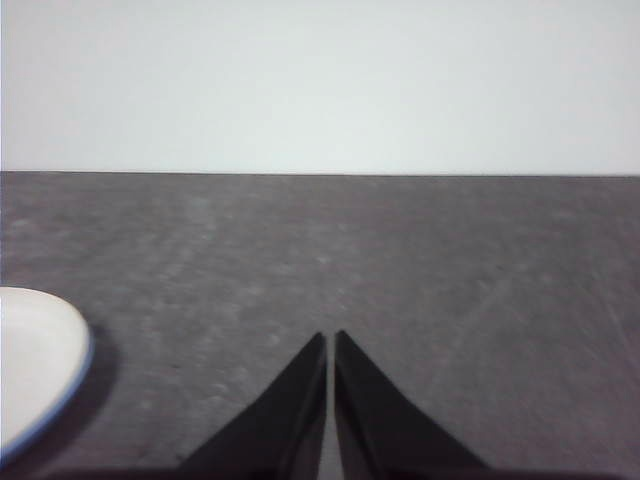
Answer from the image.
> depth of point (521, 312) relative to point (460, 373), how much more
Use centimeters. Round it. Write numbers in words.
Seven centimetres
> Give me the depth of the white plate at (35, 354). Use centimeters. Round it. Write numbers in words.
Thirty-five centimetres
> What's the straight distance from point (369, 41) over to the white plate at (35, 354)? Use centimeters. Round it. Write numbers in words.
Fifty-four centimetres
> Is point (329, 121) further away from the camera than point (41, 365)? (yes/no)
Yes
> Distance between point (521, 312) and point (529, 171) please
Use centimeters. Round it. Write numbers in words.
Thirty-seven centimetres
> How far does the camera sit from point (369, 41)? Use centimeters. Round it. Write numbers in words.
Sixty-four centimetres
